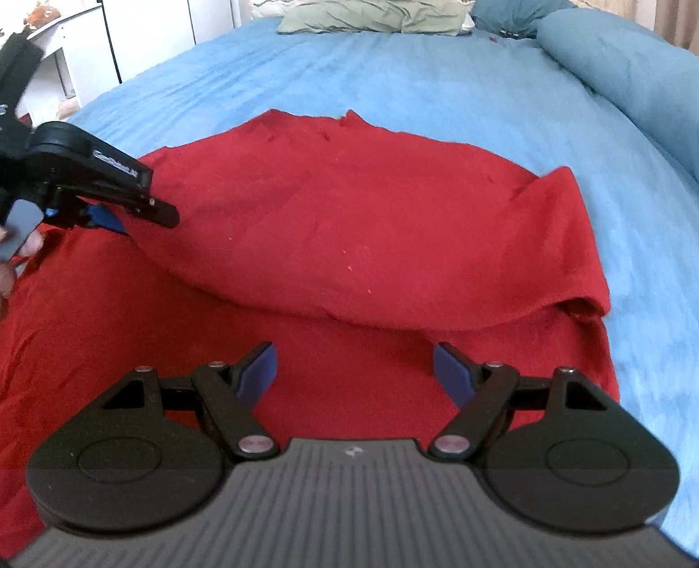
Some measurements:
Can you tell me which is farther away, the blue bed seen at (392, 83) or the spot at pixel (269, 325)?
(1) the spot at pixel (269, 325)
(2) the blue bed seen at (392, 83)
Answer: 2
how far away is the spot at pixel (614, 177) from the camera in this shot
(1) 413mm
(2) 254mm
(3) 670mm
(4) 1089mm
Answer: 2
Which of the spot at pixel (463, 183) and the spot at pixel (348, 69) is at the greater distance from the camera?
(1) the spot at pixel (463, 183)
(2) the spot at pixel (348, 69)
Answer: 2
